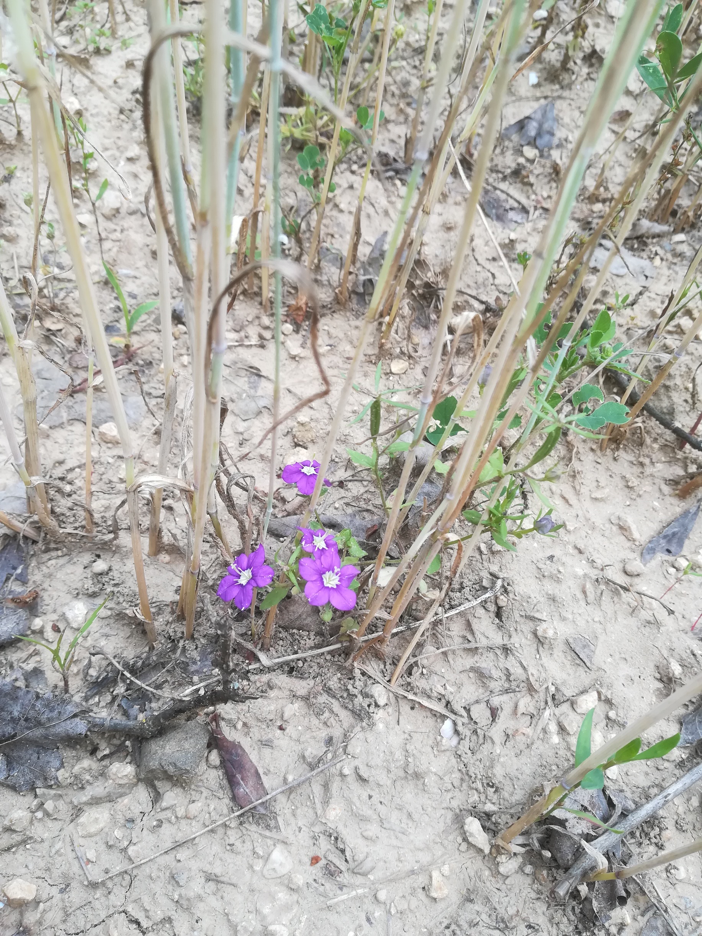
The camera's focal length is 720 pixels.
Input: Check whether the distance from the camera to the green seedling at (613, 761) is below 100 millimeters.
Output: no
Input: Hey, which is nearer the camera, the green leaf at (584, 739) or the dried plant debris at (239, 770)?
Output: green leaf
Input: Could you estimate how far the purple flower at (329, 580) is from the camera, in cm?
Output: 24.9
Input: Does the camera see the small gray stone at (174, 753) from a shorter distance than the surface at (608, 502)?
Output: yes
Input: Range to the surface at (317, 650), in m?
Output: 0.279
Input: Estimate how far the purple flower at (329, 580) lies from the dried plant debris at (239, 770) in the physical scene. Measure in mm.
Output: 77
